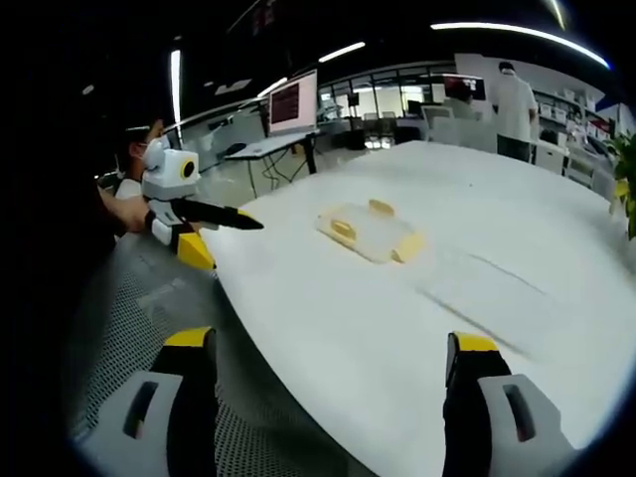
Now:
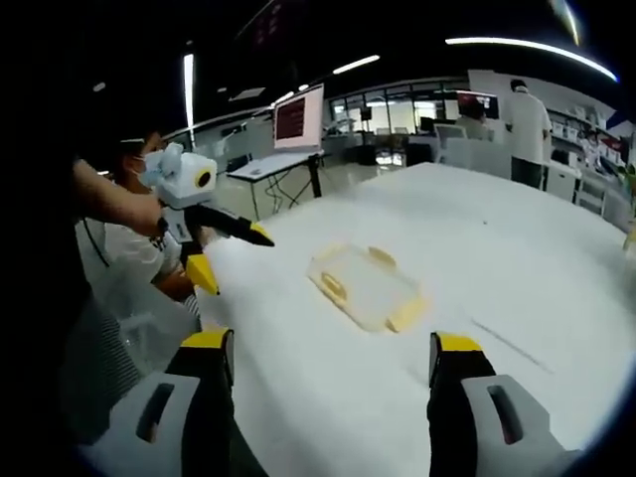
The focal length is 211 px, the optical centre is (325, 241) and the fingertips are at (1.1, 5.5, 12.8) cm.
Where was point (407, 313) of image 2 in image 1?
[410, 248]
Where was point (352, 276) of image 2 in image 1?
[358, 223]
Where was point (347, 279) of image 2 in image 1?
[353, 227]
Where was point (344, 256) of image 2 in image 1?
[348, 211]
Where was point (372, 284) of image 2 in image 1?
[375, 229]
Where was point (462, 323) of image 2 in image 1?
[461, 257]
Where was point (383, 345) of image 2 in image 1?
[390, 273]
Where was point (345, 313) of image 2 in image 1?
[354, 251]
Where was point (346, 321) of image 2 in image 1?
[355, 257]
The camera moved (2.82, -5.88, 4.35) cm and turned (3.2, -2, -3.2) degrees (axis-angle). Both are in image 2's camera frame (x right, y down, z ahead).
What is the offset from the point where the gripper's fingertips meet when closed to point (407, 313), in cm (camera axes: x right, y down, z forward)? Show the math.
Match in image 1: (410, 248)
Lens distortion: too large to triangulate
Estimated depth ≈ 24.7 cm
Right of the camera ≈ 10.7 cm
Down from the camera ≈ 9.3 cm
Offset = (right, down, depth) - fingertips = (10.7, 9.3, 24.7) - (1.1, 5.5, 12.8) = (9.6, 3.8, 11.9) cm
Is that point where the fingertips would close? no
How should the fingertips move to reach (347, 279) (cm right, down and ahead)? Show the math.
Match in image 1: (353, 227)
Lens distortion: small
Corrected for the turn = (353, 227) rotated by (-3.2, 2, 3.2) degrees = (361, 241)
Shift in y = 241 - 279 = -38 px
Pixels from centre = 241 - 241 = 0 px
Depth = (focal length × move down - pixels from centre × move ahead) / shift = (211 × (-5.88) - 0 × 4.35) / (-38) = (-1240.68 - 0) / (-38) = -1240.68 / (-38) = 32.6 cm
Right of the camera = (x - centre x) × depth / focal length = (347 - 325) × 32.6 / 211 = 3.4 cm
Down from the camera = (y - centre y) × depth / focal length = (279 - 241) × 32.6 / 211 = 5.9 cm
Offset = (right, down, depth) - fingertips = (3.4, 5.9, 32.6) - (1.1, 5.5, 12.8) = (2.3, 0.4, 19.8) cm
Is that point where the fingertips would close? no
